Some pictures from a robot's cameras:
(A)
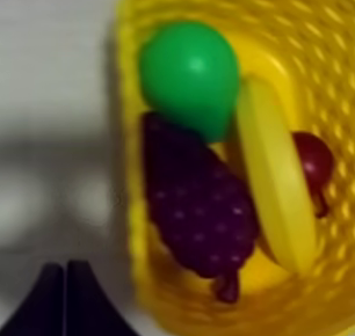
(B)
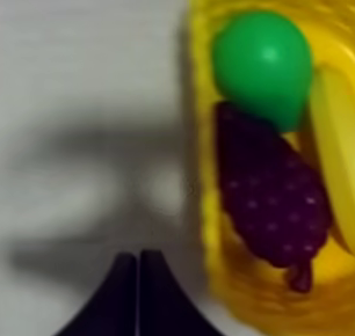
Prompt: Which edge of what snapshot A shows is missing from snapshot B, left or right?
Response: right

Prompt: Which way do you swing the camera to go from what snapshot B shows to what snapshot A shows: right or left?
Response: right

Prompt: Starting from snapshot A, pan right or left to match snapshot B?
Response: left

